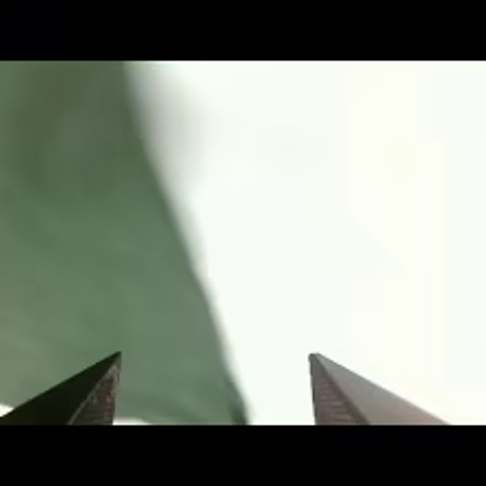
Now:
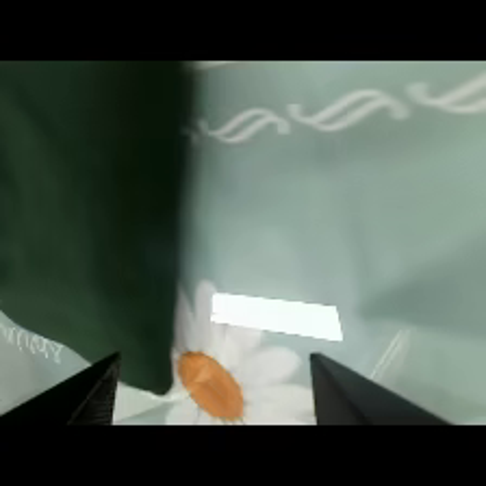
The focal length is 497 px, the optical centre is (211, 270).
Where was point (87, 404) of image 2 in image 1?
on the gripper
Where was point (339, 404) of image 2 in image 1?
on the gripper
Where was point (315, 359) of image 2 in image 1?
on the gripper
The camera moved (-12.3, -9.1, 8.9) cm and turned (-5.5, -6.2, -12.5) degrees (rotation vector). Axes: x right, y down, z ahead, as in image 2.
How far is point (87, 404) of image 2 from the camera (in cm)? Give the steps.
In image 1: it moves with the camera, so can't triangulate
Depth ≈ 15.5 cm
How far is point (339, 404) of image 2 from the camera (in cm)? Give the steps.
In image 1: it moves with the camera, so can't triangulate
Depth ≈ 16.4 cm
